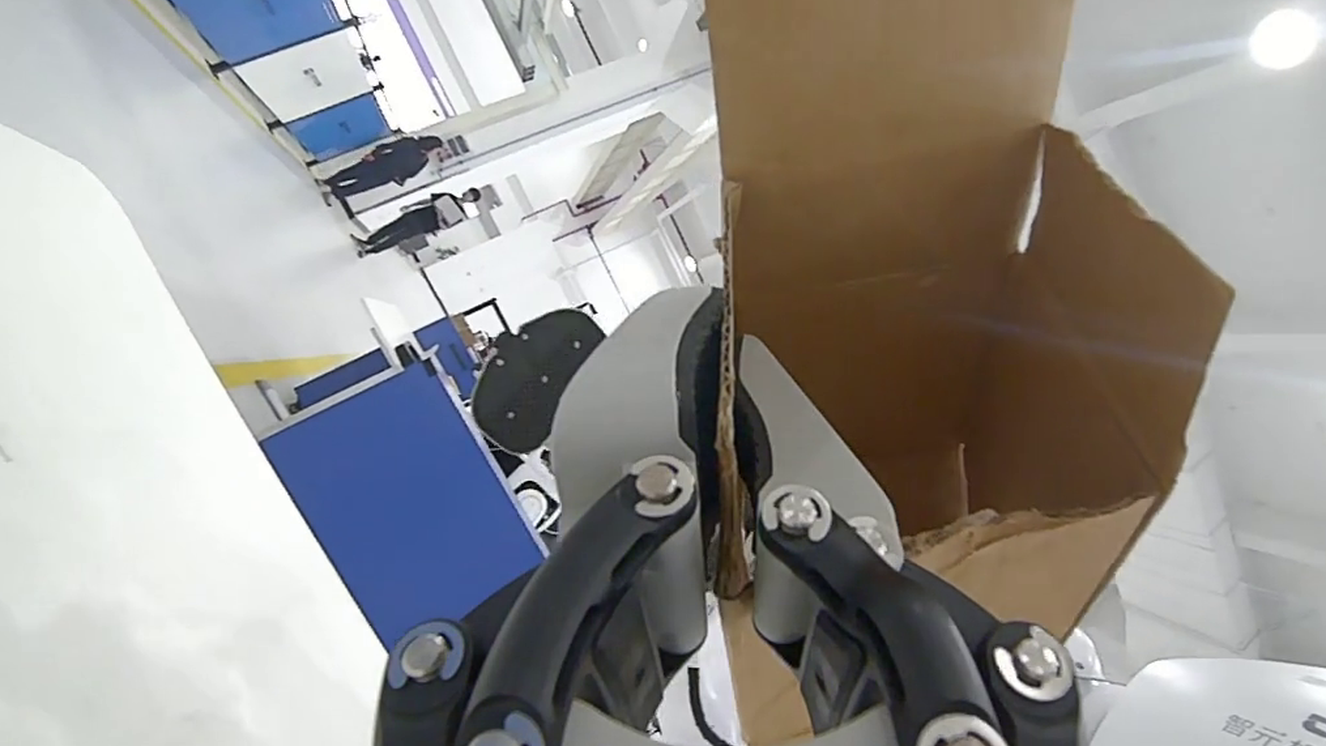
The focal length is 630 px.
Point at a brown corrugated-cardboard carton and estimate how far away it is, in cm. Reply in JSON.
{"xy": [985, 316], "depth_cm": 17.4}
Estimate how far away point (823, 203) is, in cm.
14.4
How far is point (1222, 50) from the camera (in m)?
4.01
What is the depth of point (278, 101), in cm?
444.6
